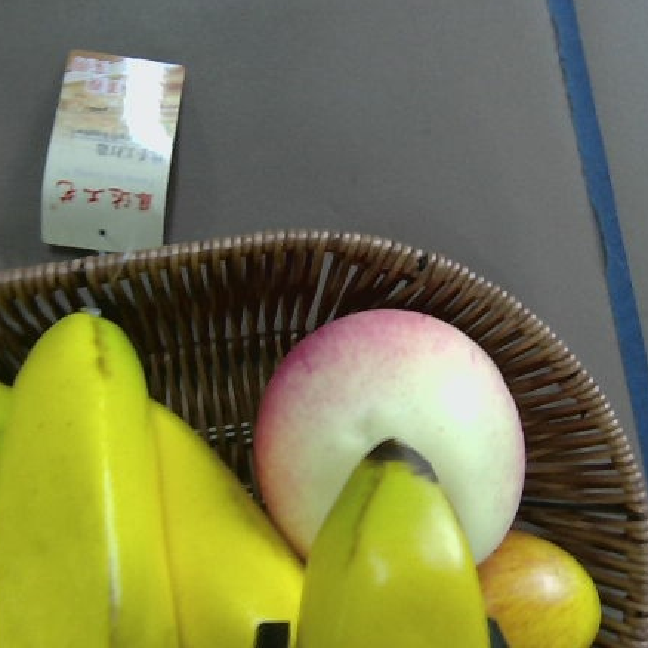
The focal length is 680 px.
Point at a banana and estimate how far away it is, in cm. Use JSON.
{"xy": [392, 582], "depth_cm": 11.8}
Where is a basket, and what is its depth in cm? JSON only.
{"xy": [212, 311], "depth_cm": 23.4}
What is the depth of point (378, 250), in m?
0.215
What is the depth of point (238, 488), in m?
0.201
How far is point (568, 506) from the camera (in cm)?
23.9
